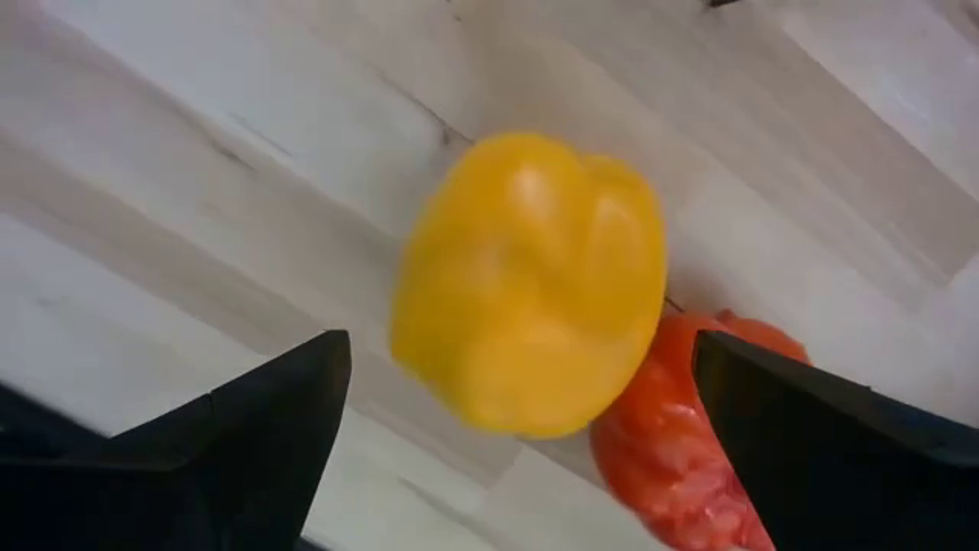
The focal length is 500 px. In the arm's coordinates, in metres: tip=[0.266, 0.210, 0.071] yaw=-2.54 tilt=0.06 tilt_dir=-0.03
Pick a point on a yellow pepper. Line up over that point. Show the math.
Yellow pepper: pixel (526, 283)
Where the gripper would land: (533, 324)
Offset right in the picture ≈ -0.002 m
Offset up in the picture ≈ 0.010 m
Picture right, in the arm's axes = (cos(yaw), sin(yaw)) = (cos(-2.54), sin(-2.54)) = (-0.824, -0.566)
Picture up, in the arm's axes = (-sin(yaw), cos(yaw)) = (0.566, -0.824)
Move = offset right × picture right + offset up × picture up = -0.002 × (-0.824, -0.566) + 0.010 × (0.566, -0.824) = (0.007, -0.007) m
Target = tip + move = (0.266, 0.210) + (0.007, -0.007) = (0.273, 0.203) m
Distance to move = √(0.007² + (-0.007)²) = 0.010 m
Lined up to begin with (within 0.02 m)? 0.010 < 0.02, so yes
